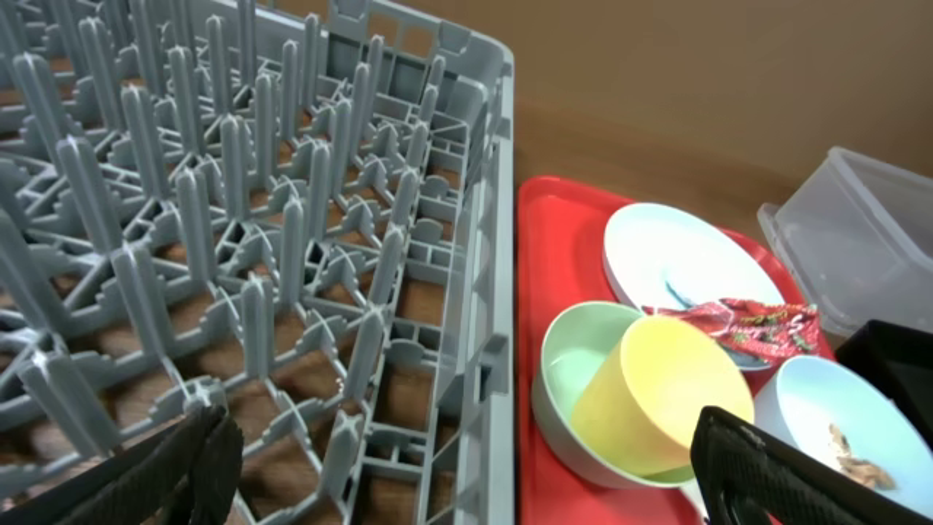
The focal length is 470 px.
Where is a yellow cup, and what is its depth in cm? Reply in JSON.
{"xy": [668, 374], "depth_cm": 24.7}
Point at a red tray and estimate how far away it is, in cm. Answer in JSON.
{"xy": [564, 209], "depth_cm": 46.1}
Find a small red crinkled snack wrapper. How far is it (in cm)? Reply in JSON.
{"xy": [768, 333], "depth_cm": 37.6}
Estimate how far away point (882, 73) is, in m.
0.574
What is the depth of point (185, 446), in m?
0.078
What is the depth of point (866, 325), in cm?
42.0
